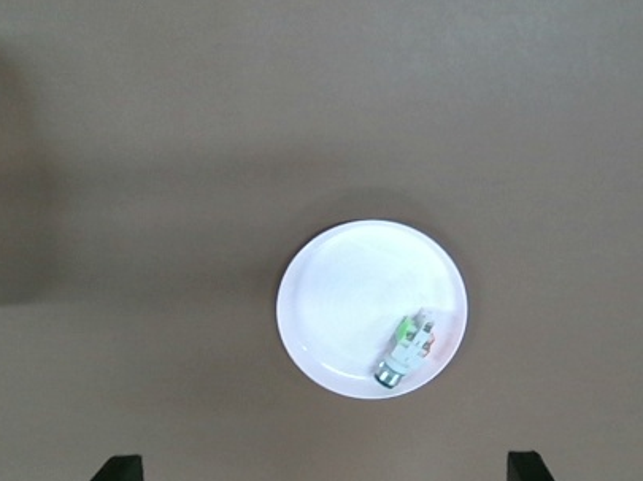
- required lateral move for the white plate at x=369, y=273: right
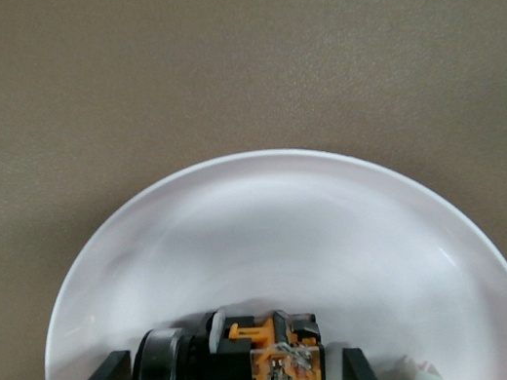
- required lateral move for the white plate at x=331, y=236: right
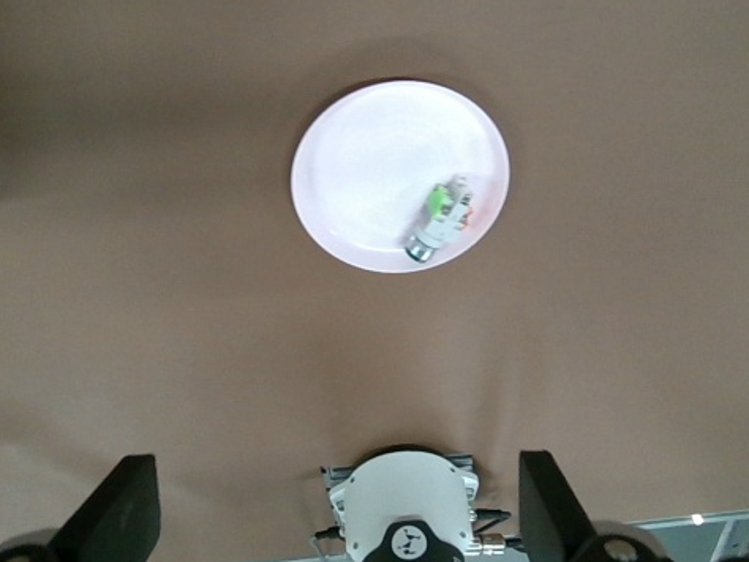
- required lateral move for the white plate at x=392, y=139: right
